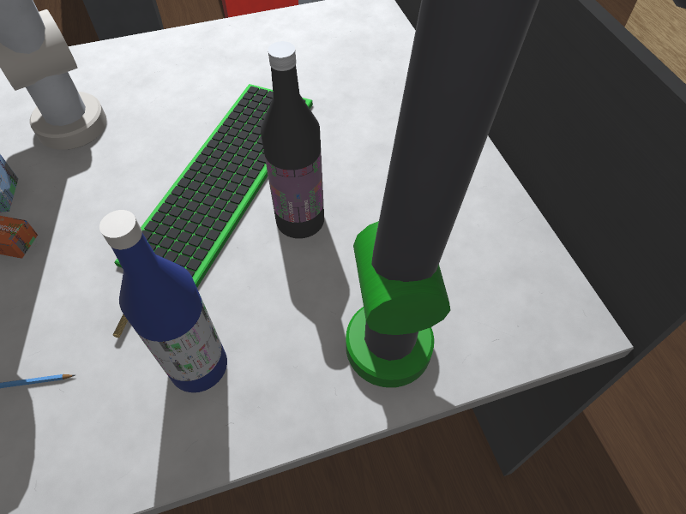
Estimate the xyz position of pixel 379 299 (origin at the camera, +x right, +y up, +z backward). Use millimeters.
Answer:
(35, -41, -515)

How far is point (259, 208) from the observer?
848 millimetres

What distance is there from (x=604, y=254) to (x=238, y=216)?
0.529 meters

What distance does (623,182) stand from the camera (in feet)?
2.131

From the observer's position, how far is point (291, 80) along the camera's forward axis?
0.608m

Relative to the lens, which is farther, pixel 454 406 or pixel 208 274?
pixel 208 274

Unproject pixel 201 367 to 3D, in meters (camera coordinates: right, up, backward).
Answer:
(-0.167, -0.132, -0.631)

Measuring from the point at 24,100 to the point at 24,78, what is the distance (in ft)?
0.726

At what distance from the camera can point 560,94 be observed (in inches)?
28.41

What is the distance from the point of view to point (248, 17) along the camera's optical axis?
1.149 m

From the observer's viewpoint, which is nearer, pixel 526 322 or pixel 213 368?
pixel 213 368

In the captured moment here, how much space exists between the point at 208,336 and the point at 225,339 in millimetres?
113

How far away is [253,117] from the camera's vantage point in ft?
3.097

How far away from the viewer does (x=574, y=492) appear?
50.40 inches

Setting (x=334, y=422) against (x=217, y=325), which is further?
(x=217, y=325)

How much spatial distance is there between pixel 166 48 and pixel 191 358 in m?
0.751

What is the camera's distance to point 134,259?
47.1 centimetres
